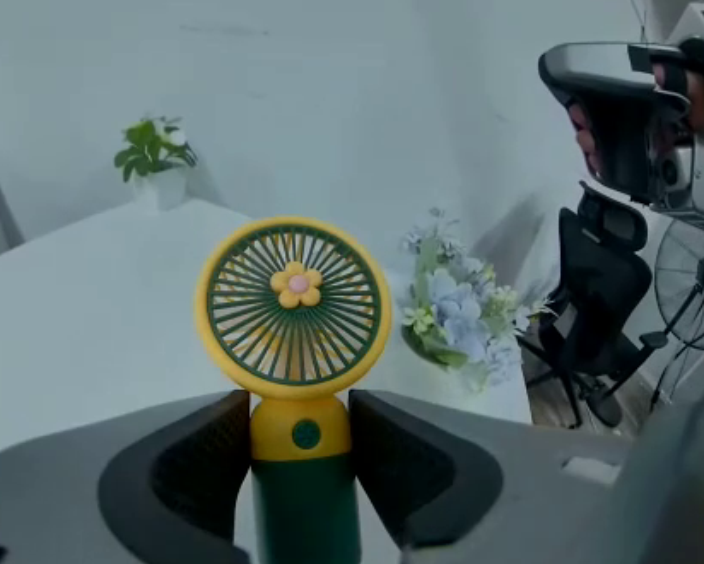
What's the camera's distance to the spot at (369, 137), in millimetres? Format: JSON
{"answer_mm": 558}

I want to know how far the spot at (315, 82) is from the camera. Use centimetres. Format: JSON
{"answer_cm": 43}

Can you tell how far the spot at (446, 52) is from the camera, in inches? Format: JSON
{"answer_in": 19}

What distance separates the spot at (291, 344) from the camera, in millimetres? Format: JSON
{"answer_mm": 101}

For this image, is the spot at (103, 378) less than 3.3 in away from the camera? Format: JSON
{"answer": false}

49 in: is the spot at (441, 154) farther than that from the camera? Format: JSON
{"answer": false}

